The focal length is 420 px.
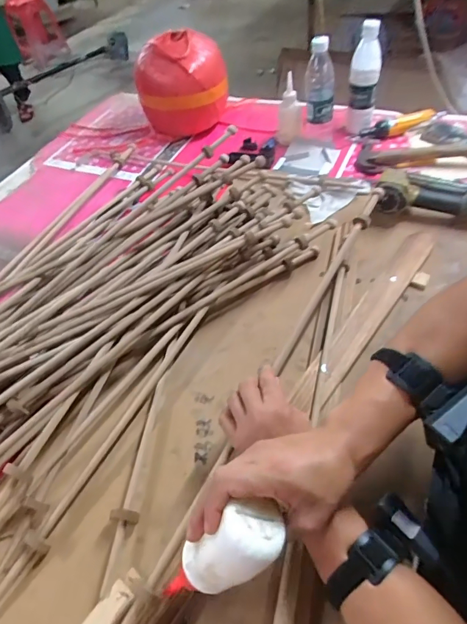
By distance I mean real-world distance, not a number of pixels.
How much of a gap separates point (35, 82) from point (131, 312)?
2.20 metres

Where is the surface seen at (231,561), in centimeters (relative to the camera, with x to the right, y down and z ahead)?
(-0.2, 20.1, 34.0)

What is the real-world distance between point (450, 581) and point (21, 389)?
1.862ft

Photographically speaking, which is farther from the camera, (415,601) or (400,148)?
(400,148)

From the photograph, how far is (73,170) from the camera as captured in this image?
1.03m

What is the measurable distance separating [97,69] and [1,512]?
8.557ft

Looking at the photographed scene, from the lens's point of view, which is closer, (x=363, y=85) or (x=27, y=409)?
(x=27, y=409)

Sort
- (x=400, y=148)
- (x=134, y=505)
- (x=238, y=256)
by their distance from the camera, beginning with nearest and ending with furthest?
(x=134, y=505)
(x=238, y=256)
(x=400, y=148)

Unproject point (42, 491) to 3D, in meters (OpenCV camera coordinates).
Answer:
(-0.241, 0.227, 0.533)

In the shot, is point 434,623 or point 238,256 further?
point 238,256

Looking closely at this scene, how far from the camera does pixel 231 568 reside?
34.4 centimetres

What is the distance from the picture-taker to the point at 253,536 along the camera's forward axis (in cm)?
33.8

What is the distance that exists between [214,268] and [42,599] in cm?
46.8

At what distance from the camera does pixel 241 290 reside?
27.57 inches

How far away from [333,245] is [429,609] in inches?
21.18

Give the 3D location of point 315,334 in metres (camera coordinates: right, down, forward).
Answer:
(0.121, 0.034, 0.625)

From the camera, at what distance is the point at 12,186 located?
102.2cm

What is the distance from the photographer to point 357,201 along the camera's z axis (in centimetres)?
81.0

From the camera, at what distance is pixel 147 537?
496 millimetres

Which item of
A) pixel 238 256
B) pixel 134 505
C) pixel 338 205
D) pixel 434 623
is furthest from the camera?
pixel 338 205

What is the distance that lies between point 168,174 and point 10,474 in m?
0.65

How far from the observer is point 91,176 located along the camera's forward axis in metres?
1.03

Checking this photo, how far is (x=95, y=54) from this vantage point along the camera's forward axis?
7.670 feet
